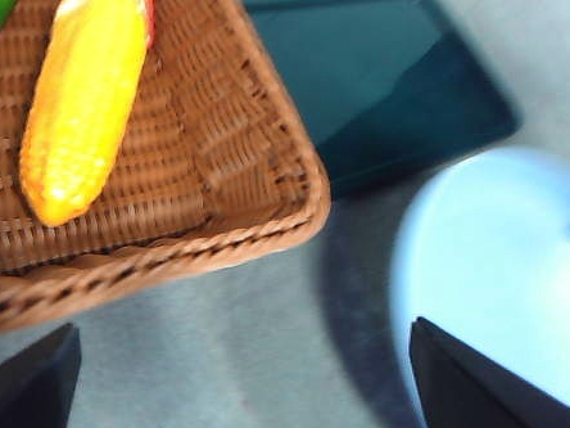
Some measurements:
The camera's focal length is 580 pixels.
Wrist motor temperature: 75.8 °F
Query: Compute the depth of the spot at (85, 330) in camera coordinates. (in cm) No need to be exact.
Result: About 27cm from the camera.
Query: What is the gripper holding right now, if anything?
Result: The gripper doesn't appear to be holding anything.
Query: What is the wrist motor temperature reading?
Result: 75.8 °F
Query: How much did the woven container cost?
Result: The photo can't show what it cost, so I can't tell.
Query: Estimate the distance from the camera to the basket at pixel (250, 165). (in cm) No need to be exact.
Result: Close to 31cm.
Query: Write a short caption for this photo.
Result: Toy corn in a wicker basket beside a pale round dish
Query: Find the depth of the spot at (203, 45). (in cm) No need to be exact.
Result: Depth: 33cm.
